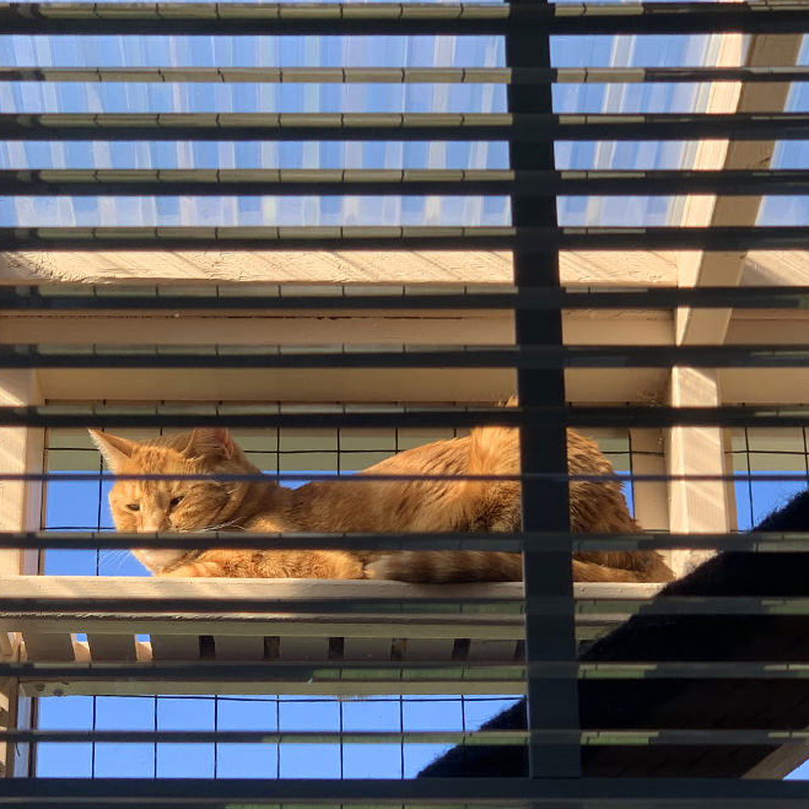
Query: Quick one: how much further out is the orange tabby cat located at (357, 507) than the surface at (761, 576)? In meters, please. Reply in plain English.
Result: 0.73 m, approximately.
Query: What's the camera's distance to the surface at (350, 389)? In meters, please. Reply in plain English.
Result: Roughly 2.05 m.
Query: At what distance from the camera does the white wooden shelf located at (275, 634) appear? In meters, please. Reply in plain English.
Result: Roughly 1.76 m.
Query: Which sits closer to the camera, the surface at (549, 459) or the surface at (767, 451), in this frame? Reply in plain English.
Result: Looks like the surface at (549, 459).
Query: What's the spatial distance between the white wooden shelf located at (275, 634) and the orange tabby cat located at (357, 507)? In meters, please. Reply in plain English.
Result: approx 0.18 m
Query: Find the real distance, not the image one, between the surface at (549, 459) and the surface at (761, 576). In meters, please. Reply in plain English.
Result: roughly 0.18 m
